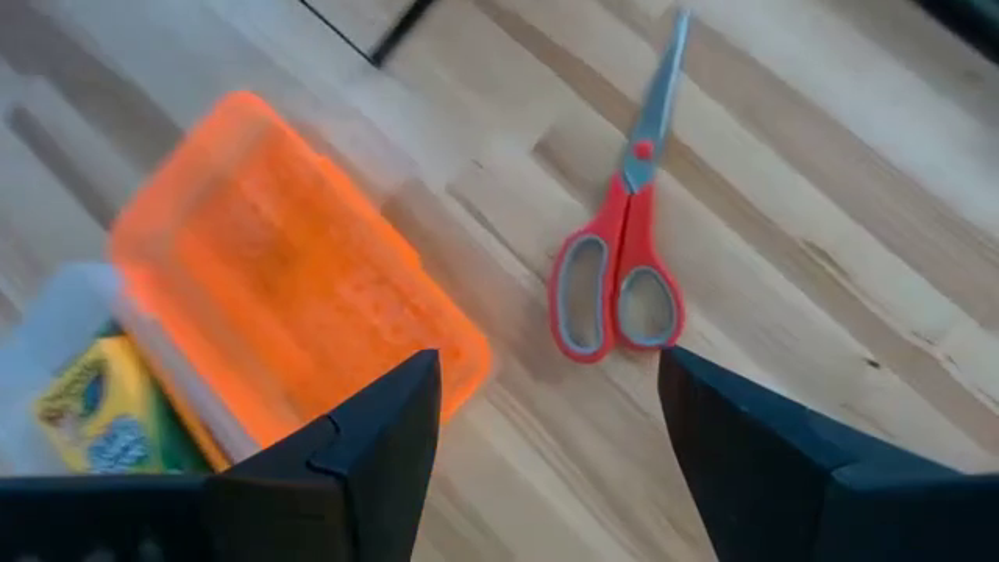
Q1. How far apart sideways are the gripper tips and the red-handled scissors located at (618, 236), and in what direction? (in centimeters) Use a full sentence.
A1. To be in line with the red-handled scissors located at (618, 236), the fingertips should slide 4.8 cm to the right.

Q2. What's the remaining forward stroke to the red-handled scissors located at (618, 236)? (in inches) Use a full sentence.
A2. In the gripper's forward direction, the gap from the tips to the red-handled scissors located at (618, 236) measures 6.7 in.

